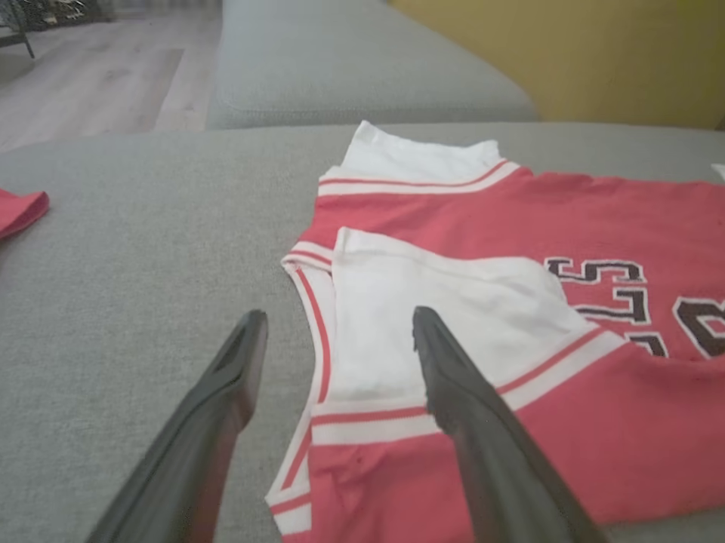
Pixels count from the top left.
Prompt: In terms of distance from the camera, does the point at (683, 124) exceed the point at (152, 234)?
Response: yes

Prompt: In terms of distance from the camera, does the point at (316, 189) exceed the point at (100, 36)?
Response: no

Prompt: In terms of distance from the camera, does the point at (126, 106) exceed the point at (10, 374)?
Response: yes

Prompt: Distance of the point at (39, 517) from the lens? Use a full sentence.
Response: By my estimate, the point at (39, 517) is 125 millimetres from the camera.

